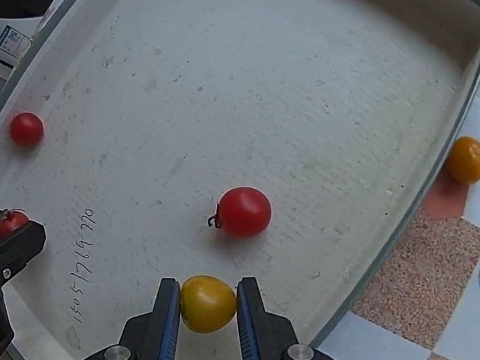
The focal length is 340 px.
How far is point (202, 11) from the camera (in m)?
0.170
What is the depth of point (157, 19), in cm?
17.9
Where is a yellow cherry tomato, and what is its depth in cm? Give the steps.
Position in the image: (208, 304)
Opposite edges: (208, 275), (208, 333)
Size in pixels = 333 - 275 = 58 px
True size ≈ 2.1 cm
Distance = focal length × true size / size in pixels = 340 × 2.1 / 58 = 12.3 cm
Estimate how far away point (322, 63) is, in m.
0.149
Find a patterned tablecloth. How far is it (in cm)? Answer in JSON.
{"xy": [408, 313], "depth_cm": 13.2}
